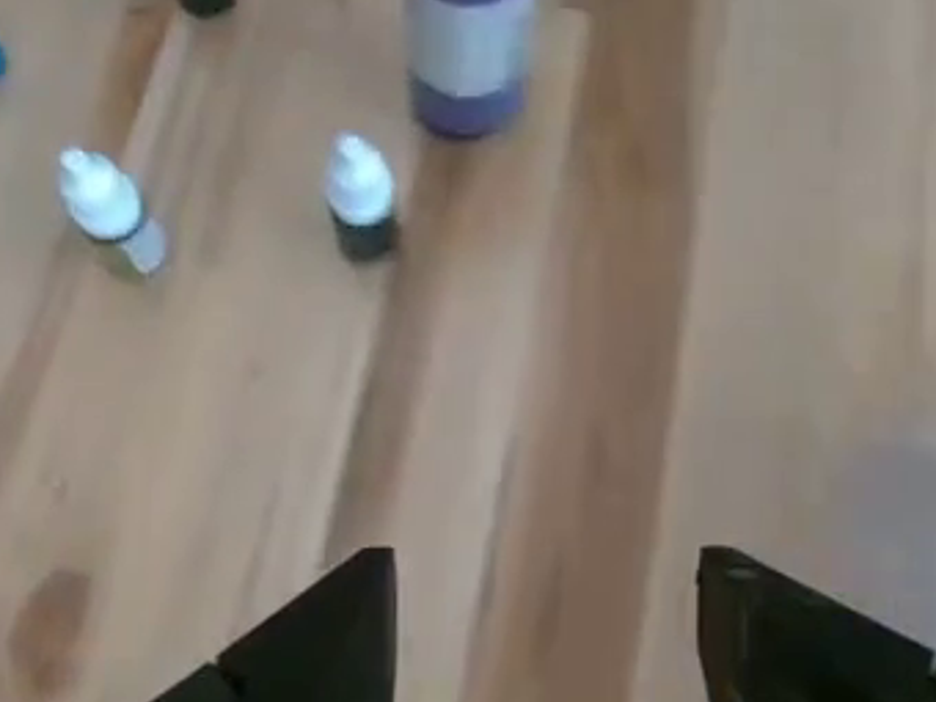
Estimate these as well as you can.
Input: Working right-to-left across the frame, which of the tiny white-capped bottle @ (100,191) and the larger purple-labelled bottle @ (477,97) gets handled last, the larger purple-labelled bottle @ (477,97) or the tiny white-capped bottle @ (100,191)?
[A] the larger purple-labelled bottle
[B] the tiny white-capped bottle
Output: B
Input: If a zoomed-in crop is centered on the tiny white-capped bottle @ (100,191) and I want it on the small white-capped bottle @ (362,183) instead, which way do I slide the crop, right or left?
[A] left
[B] right
Output: B
